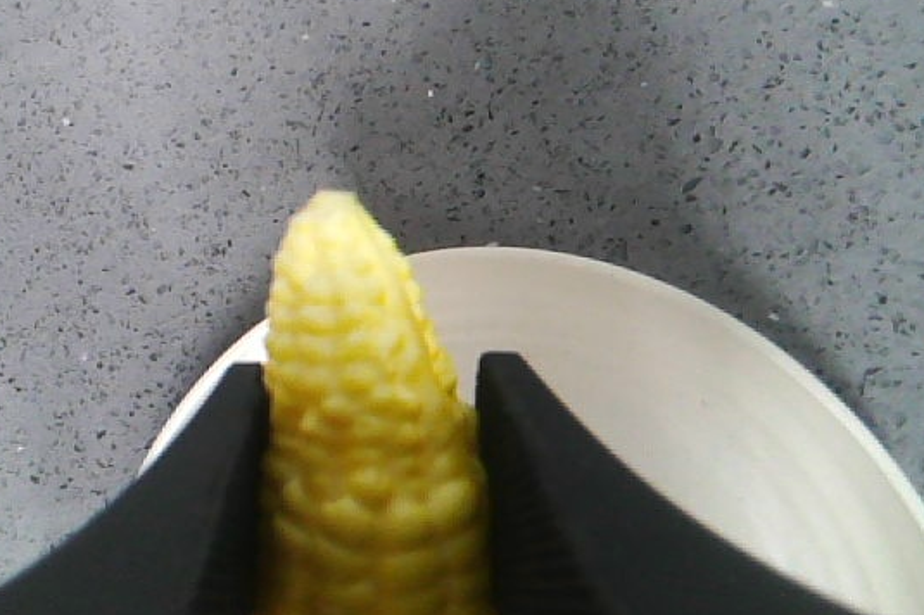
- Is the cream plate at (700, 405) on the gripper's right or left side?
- Right
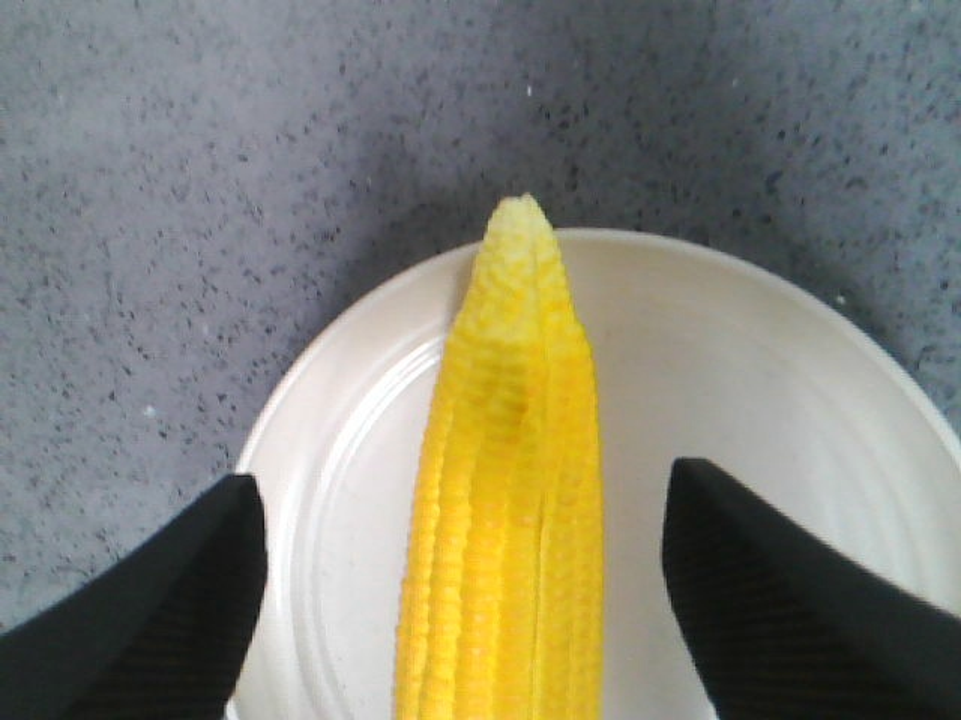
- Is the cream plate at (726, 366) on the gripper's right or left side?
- Right
